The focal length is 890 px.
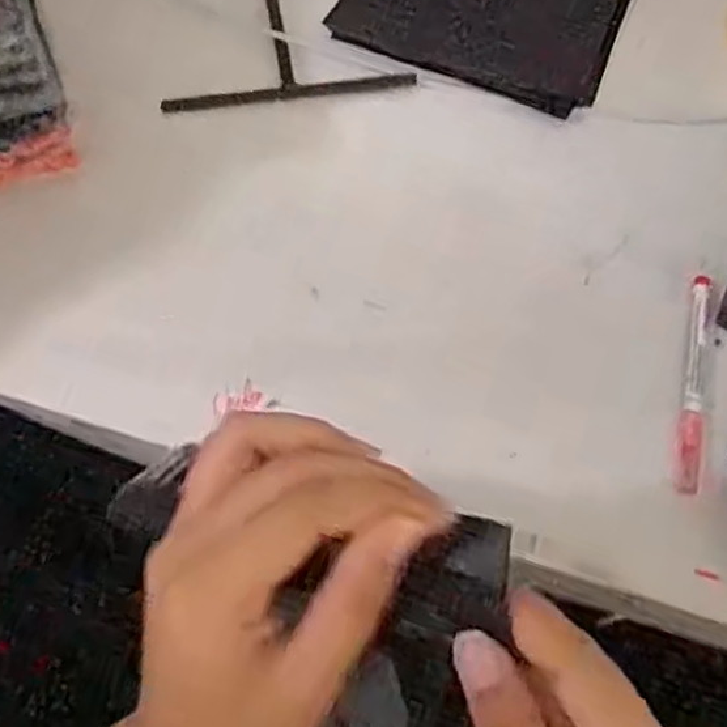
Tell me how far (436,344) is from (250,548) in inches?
11.85

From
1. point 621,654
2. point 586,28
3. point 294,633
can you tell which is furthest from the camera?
point 586,28

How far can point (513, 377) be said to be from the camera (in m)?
0.546

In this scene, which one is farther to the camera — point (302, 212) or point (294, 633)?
point (302, 212)

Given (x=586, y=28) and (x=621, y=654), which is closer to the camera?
(x=621, y=654)

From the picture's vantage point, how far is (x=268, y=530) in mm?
268

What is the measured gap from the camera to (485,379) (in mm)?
546

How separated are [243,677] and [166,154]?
1.272 feet

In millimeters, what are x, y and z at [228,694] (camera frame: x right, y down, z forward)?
(-39, 91, 275)

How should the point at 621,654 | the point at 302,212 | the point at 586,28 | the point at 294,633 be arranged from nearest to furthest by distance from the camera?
the point at 294,633
the point at 621,654
the point at 302,212
the point at 586,28

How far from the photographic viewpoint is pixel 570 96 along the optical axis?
62.5cm

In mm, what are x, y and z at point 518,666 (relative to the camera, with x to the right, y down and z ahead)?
(43, 82, 279)

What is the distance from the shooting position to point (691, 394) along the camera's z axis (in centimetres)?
54.5

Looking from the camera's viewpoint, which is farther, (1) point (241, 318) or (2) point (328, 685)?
(1) point (241, 318)

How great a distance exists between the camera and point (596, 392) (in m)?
0.542

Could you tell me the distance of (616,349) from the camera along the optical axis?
55.1cm

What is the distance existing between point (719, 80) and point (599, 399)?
0.287m

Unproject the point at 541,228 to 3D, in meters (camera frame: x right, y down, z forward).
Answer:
(0.115, -0.091, 0.579)

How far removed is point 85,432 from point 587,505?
288 millimetres

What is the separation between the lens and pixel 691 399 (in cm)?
54.4

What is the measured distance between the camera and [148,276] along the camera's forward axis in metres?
0.549

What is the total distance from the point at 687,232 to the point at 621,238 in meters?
0.046

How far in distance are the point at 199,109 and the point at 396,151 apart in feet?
0.458
